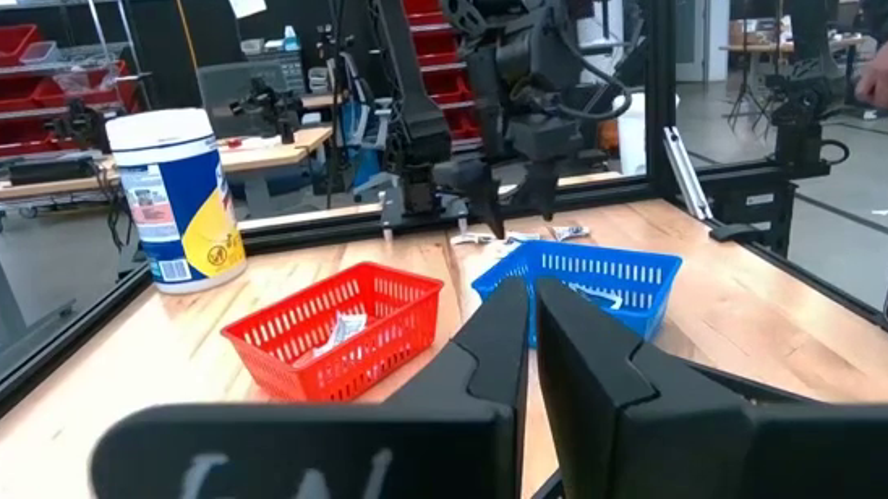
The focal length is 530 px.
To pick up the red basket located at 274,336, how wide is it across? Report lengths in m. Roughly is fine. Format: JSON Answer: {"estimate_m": 0.16}
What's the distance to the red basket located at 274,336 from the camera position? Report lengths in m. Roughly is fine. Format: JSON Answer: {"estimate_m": 0.44}
